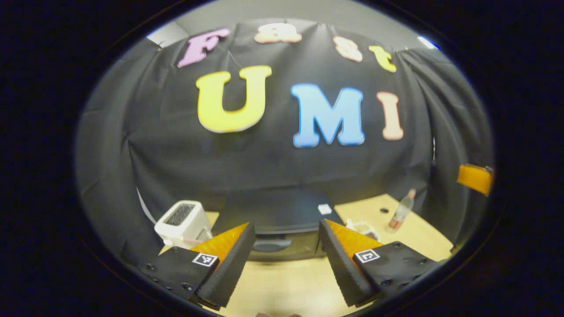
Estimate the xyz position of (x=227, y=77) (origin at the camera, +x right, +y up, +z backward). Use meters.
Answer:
(-0.257, 0.447, -0.516)

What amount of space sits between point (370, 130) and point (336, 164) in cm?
28.7

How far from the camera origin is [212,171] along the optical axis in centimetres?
61.2

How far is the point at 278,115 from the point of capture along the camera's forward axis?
0.581 meters

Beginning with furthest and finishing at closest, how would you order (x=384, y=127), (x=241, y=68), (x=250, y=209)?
(x=384, y=127) > (x=241, y=68) > (x=250, y=209)

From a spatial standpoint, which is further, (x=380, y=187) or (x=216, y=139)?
(x=380, y=187)

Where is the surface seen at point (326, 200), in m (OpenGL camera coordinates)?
(0.138, -0.139, -0.408)

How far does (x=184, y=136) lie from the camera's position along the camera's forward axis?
550mm

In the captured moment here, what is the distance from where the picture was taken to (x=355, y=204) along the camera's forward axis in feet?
2.093

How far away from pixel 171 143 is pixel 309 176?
0.726 metres

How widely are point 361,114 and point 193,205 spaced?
876mm

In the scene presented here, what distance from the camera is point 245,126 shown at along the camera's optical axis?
22.56 inches

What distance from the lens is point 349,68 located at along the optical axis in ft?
1.760

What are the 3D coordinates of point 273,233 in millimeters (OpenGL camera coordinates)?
(-20, -189, -282)

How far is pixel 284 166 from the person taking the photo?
25.11 inches

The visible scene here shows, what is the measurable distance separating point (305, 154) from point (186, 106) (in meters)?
0.638

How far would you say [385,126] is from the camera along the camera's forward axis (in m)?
0.618

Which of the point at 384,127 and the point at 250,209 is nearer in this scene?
the point at 250,209

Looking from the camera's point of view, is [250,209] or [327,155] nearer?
[250,209]

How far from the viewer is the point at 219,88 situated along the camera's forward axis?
1.722 ft

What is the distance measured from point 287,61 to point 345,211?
34.33 inches

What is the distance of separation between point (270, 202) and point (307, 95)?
527mm

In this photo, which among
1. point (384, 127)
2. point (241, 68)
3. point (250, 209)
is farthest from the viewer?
point (384, 127)
